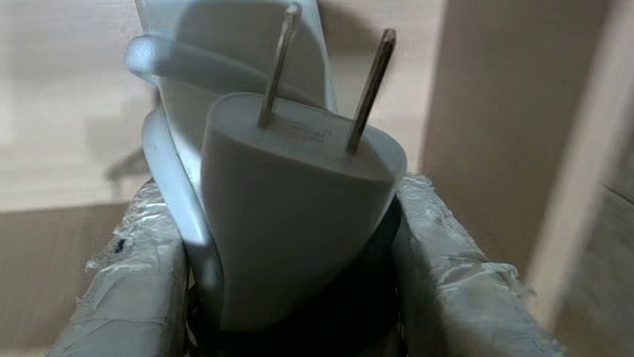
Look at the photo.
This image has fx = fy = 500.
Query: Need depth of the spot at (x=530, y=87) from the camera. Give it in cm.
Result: Maybe 21 centimeters.
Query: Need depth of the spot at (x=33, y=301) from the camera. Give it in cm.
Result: Maybe 22 centimeters.
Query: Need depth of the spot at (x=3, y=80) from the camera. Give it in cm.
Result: Maybe 24 centimeters.
